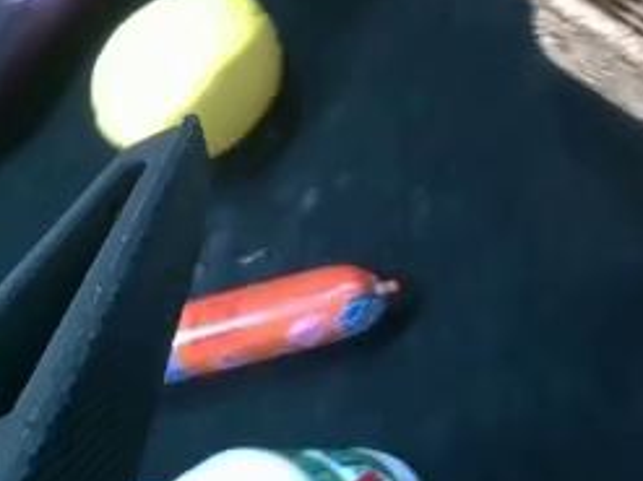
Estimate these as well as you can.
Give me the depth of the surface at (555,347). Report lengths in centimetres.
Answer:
30.4 cm.
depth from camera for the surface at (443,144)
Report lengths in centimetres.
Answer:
34.5 cm.
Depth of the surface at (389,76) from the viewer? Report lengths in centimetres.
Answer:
36.4 cm.
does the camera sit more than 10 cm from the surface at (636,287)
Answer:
Yes.
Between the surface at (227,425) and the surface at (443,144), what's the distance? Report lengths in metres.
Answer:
0.145 m.
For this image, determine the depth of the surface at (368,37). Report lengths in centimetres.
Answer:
37.4 cm.
